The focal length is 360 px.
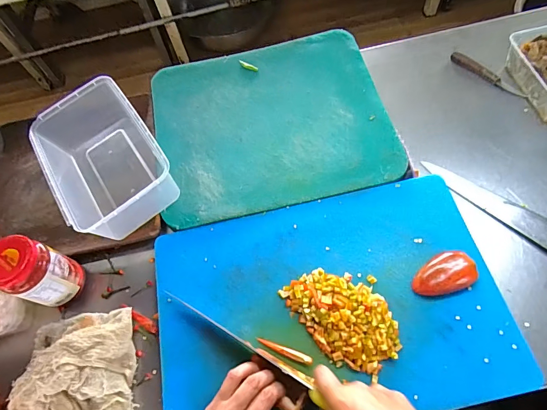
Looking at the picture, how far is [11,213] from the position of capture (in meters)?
0.60

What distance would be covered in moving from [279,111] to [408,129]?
0.731 feet

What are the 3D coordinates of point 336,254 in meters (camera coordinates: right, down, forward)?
(0.089, 0.070, 0.512)

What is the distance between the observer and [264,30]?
77.73 inches

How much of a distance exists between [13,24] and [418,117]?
1.87 meters

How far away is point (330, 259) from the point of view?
509mm

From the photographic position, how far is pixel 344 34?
0.68 m

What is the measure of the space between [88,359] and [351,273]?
355 millimetres

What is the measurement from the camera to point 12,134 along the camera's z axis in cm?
66.6

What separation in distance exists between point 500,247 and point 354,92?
1.087 feet

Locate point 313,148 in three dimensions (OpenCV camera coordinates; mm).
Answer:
(65, -92, 589)

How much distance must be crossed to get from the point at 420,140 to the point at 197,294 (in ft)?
1.42

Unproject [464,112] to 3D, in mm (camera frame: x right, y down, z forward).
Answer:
(329, -159, 622)

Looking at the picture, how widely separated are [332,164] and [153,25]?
5.032 ft

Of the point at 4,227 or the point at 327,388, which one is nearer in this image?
the point at 327,388

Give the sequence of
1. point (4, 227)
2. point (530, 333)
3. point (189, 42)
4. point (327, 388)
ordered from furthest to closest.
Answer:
point (189, 42) > point (4, 227) > point (530, 333) > point (327, 388)

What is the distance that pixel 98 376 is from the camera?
0.45 m

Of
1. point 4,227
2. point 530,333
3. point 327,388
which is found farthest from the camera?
point 4,227

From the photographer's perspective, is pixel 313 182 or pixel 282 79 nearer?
pixel 313 182

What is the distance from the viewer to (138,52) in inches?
85.26

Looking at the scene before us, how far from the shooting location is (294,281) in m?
0.49

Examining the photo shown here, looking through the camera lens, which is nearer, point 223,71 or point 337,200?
point 337,200

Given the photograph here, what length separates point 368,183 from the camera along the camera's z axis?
0.55 metres
